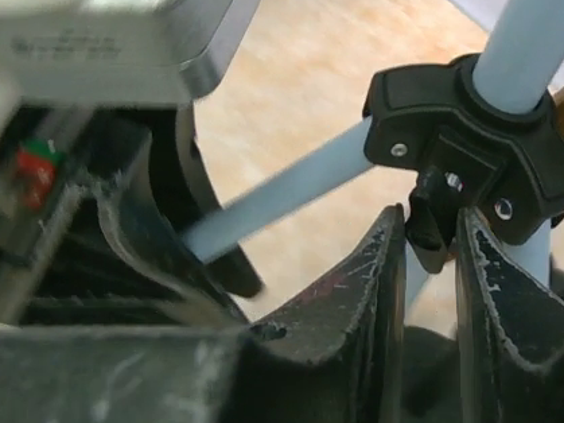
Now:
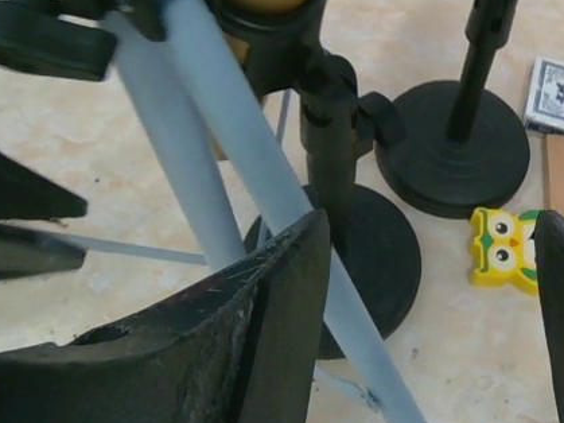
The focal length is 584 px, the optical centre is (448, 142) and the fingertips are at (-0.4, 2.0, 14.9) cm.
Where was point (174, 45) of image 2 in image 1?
[522, 249]
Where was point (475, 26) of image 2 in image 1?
out of view
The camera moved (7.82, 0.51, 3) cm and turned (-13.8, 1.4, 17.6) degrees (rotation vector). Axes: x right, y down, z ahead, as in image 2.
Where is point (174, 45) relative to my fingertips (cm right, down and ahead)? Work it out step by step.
In image 1: (522, 249)
Lens distortion: small
Without the rotation = (522, 249) rotated by (13.8, -1.4, -17.6) degrees = (514, 84)
Shift in x = 514 - 174 = 340 px
Pixels from centre = 514 - 448 = 66 px
Depth = (focal length * move right - pixels from centre * move ahead) / shift = (584 * 7.82 - 66 * 3) / 340 = (4566.88 - 198) / 340 = 4368.88 / 340 = 12.8 cm
Right of the camera = (x - centre x) * depth / focal length = (174 - 448) * 12.8 / 584 = -6.0 cm
Down from the camera = (y - centre y) * depth / focal length = (45 - 142) * 12.8 / 584 = -2.1 cm
Offset = (right, down, depth) - fingertips = (-6.0, -2.1, 12.8) - (-0.4, 2.0, 14.9) = (-5.6, -4.1, -2.1) cm
Between the fingers? no
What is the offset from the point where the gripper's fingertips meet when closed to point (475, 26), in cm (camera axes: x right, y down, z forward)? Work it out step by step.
In image 1: out of view, so can't triangulate
Estimated depth: about 30.7 cm
Right of the camera = (x - centre x) * depth / focal length = (475 - 448) * 30.7 / 584 = 1.4 cm
Down from the camera = (y - centre y) * depth / focal length = (26 - 142) * 30.7 / 584 = -6.1 cm
Offset = (right, down, depth) - fingertips = (1.4, -6.1, 30.7) - (-0.4, 2.0, 14.9) = (1.8, -8.1, 15.8) cm
Between the fingers? no
